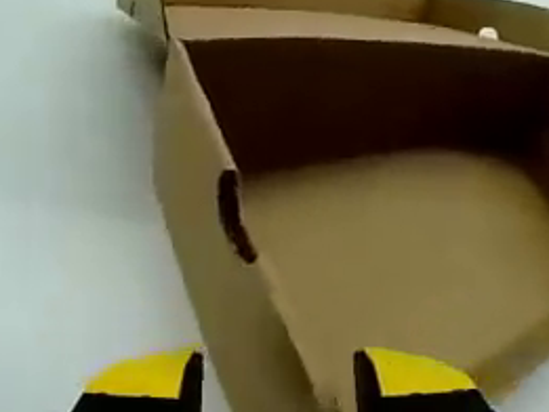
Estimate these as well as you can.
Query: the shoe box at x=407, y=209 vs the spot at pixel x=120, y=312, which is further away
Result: the shoe box at x=407, y=209
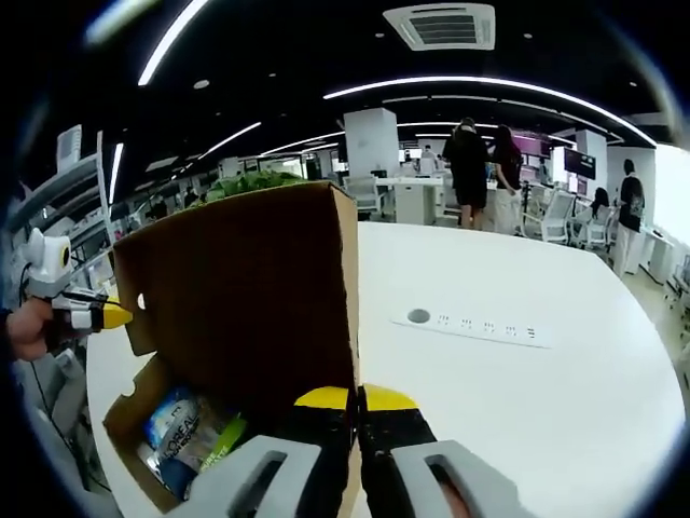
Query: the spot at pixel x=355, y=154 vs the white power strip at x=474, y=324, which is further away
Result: the spot at pixel x=355, y=154
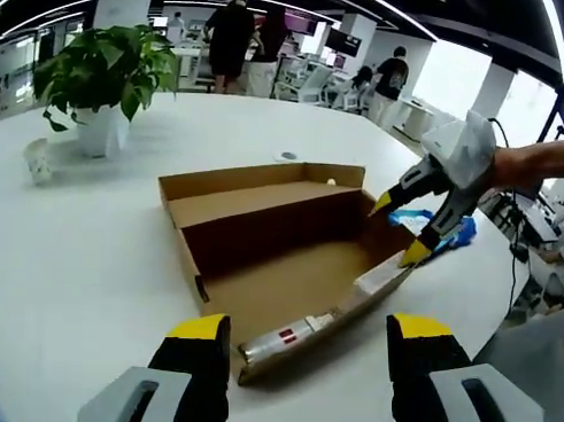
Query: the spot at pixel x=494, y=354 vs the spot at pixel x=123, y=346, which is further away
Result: the spot at pixel x=494, y=354
